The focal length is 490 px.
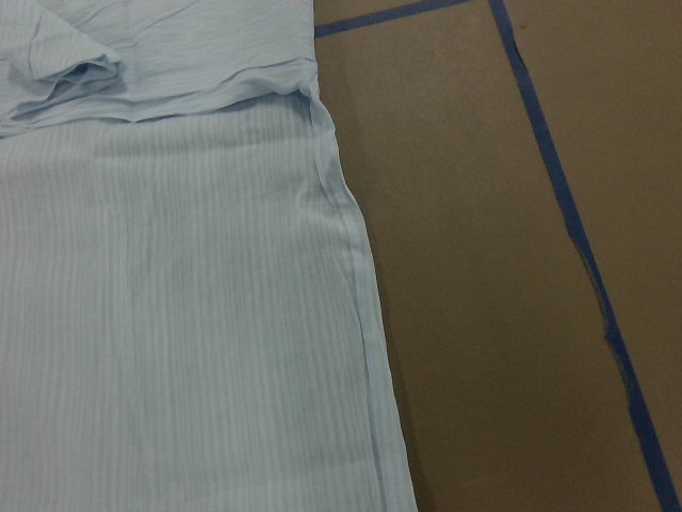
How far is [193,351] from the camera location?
302 mm

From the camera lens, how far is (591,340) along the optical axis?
27.7 centimetres

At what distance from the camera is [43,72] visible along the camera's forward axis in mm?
372

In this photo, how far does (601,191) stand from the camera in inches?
11.91

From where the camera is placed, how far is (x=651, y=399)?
0.27m

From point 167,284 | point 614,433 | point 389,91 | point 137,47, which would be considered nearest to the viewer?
point 614,433

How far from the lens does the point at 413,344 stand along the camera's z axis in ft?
0.95

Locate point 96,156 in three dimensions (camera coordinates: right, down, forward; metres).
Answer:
(-0.174, -0.070, 0.349)

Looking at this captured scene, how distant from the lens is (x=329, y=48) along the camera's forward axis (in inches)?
14.18

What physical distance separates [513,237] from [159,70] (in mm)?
281

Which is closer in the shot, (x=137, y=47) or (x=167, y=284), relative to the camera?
(x=167, y=284)

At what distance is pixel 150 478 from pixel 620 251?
0.995 ft

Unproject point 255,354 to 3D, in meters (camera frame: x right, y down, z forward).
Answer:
(-0.052, 0.060, 0.297)

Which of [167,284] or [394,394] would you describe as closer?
[394,394]

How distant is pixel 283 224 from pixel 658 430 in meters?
0.24

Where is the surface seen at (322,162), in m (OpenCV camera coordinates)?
(-0.013, -0.061, 0.326)

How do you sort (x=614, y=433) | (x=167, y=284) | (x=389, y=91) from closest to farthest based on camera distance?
(x=614, y=433) → (x=167, y=284) → (x=389, y=91)

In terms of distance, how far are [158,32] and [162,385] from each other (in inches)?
10.54

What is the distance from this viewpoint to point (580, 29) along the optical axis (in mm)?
339

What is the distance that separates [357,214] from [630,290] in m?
0.17

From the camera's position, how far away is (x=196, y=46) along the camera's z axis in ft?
1.23

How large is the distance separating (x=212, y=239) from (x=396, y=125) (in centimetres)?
14.5
